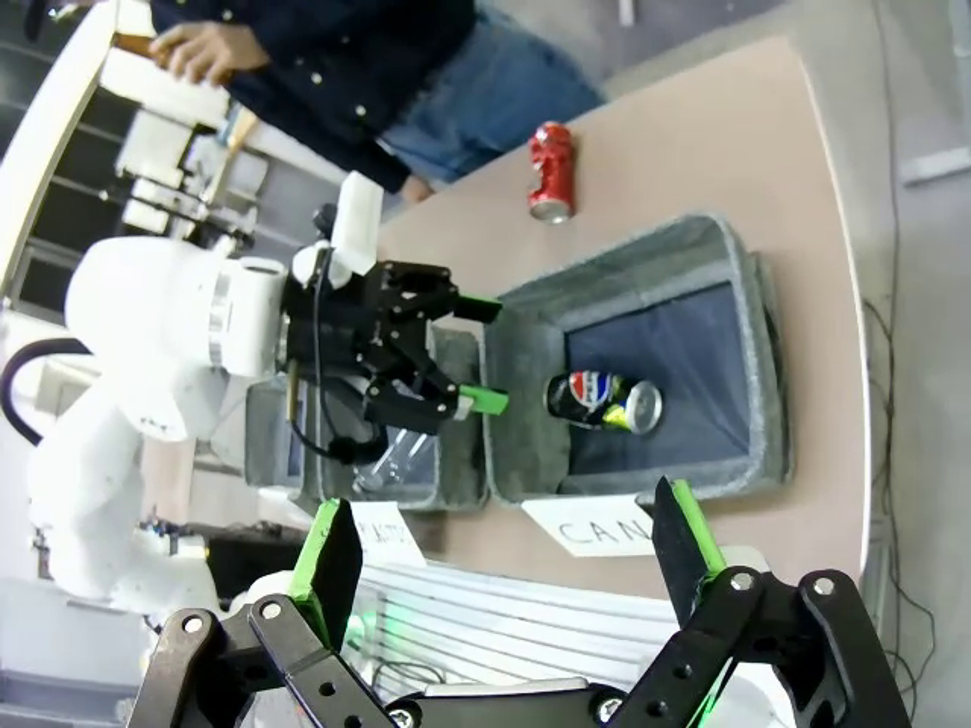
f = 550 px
Operator: If the gripper fingers can only open to 3.4 in, is the black can @ [595, 401] too wide to fit between them? Return a boolean.
Robot: False
Operator: If the red can @ [551, 144] were slid to the black can @ [595, 401], which way would it move in the image, down or up?
Robot: Down
